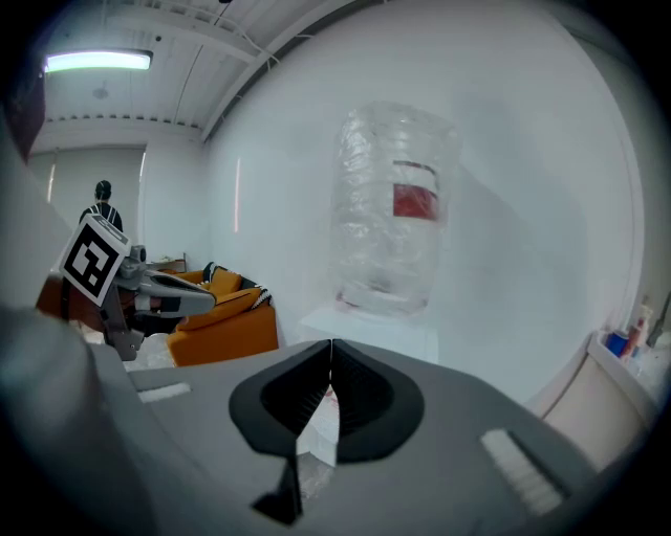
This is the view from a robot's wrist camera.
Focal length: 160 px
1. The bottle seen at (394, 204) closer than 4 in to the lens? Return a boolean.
false
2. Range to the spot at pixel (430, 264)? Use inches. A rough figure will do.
around 11 in
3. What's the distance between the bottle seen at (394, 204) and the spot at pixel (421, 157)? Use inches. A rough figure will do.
around 4 in
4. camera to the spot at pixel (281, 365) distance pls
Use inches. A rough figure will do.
around 3 in
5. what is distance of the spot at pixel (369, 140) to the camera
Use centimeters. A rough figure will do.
around 25 cm
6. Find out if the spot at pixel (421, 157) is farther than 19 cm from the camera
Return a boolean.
true
